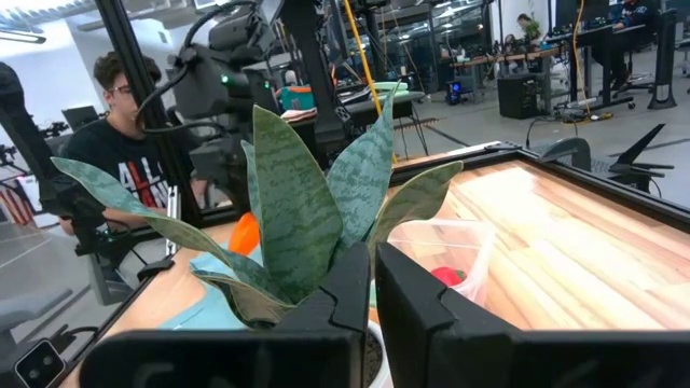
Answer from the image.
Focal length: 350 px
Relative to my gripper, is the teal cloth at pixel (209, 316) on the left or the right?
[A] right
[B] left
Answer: [B] left
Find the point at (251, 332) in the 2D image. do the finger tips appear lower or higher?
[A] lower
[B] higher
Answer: [B] higher
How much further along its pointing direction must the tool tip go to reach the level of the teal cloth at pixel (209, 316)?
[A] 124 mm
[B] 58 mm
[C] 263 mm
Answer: [C] 263 mm
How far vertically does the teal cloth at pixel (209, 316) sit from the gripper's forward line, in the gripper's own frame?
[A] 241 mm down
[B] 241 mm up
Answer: [A] 241 mm down
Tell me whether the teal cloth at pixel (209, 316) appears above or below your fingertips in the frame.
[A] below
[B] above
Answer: [A] below
